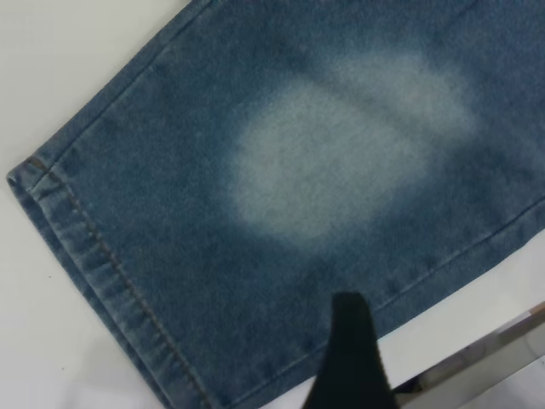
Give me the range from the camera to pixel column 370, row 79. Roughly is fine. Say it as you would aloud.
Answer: Two hundred ninety millimetres.
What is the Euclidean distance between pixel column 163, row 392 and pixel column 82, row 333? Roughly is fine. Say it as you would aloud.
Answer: Fifty-two millimetres.
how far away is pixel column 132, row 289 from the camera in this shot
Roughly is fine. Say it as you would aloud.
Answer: Two hundred seventy-two millimetres.
